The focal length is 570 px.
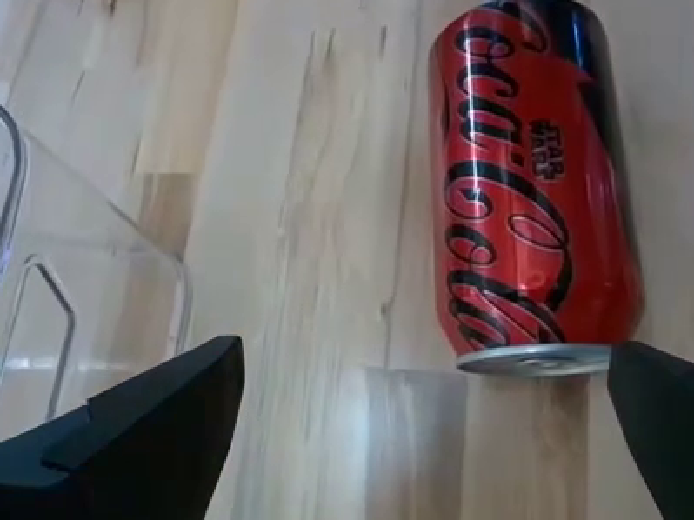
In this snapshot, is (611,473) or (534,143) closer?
(534,143)

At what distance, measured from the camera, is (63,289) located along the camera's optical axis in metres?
0.274

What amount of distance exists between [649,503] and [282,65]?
0.802ft

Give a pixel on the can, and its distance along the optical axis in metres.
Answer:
(533, 186), 0.161 metres

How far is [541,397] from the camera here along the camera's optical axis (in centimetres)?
20.3

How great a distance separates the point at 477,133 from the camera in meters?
0.173

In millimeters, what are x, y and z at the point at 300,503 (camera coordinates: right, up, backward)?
(-18, -93, -215)

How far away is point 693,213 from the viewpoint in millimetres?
208

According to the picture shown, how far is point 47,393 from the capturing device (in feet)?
0.848

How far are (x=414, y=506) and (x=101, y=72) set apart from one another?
27.1 centimetres

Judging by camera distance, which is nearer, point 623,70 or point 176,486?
point 176,486

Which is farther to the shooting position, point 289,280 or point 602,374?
point 289,280

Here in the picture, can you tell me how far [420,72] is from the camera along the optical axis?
0.259m

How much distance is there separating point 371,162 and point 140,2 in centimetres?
17.5

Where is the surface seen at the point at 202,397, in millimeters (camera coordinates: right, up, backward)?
(-22, -21, -88)

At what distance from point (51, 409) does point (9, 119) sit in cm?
16.6

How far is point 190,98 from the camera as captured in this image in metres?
0.290

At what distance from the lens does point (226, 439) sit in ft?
0.325
